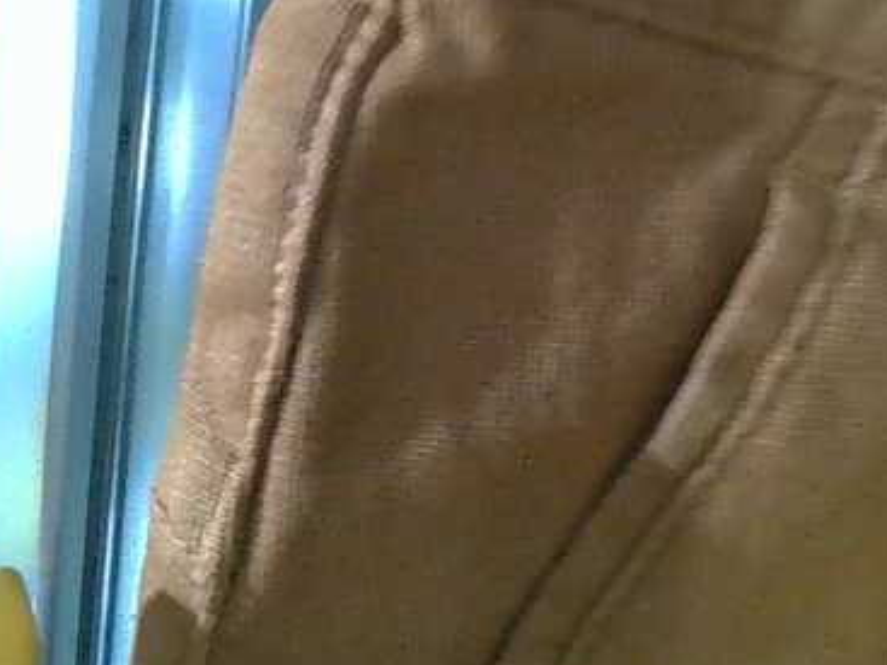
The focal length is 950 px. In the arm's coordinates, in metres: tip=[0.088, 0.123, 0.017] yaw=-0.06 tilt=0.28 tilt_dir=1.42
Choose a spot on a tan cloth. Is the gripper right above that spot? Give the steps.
Tan cloth: at (694, 284)
Spot straight below the gripper: (468, 617)
Offset right in the image ~ 0.021 m
Offset up in the image ~ 0.033 m
Image right, in the arm's axes = (cos(yaw), sin(yaw)) = (cos(-0.06), sin(-0.06)) = (0.998, -0.060)
Image up, in the arm's axes = (-sin(yaw), cos(yaw)) = (0.060, 0.998)
Move = offset right * image right + offset up * image up = 0.021 * (0.998, -0.060) + 0.033 * (0.060, 0.998) = (0.023, 0.032) m
Goal = tip + move = (0.088, 0.123) + (0.023, 0.032) = (0.111, 0.155) m
Length of the move = sqrt(0.023**2 + 0.032**2) = 0.039 m
Lined up (within 0.02 m)? 0.039 >= 0.02, so no
